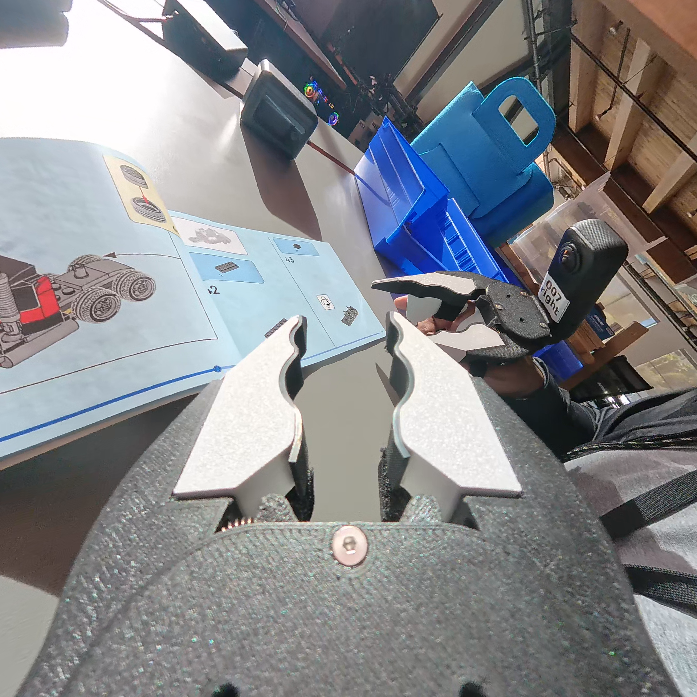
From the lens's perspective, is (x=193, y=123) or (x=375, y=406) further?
(x=193, y=123)

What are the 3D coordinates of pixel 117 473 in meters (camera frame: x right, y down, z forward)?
(-0.086, 0.046, 0.109)

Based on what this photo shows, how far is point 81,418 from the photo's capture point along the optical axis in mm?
95

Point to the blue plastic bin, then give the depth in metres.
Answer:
(407, 211), 0.382 metres

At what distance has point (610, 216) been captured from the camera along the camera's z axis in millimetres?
1477

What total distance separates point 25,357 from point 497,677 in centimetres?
14.3

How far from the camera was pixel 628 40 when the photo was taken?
12.248ft

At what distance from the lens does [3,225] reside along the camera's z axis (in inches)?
4.34

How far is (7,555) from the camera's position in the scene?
0.083 metres

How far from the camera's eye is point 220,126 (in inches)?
11.86

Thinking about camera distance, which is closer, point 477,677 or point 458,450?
point 477,677

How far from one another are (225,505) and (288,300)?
0.184m

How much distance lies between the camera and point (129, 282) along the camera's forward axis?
0.391 feet

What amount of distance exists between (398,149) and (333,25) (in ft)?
13.637

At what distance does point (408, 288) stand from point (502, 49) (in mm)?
6532

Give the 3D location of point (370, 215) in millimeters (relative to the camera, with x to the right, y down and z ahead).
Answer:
(34, -212, 467)

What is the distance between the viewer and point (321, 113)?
2.876 meters

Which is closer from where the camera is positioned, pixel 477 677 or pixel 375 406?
pixel 477 677
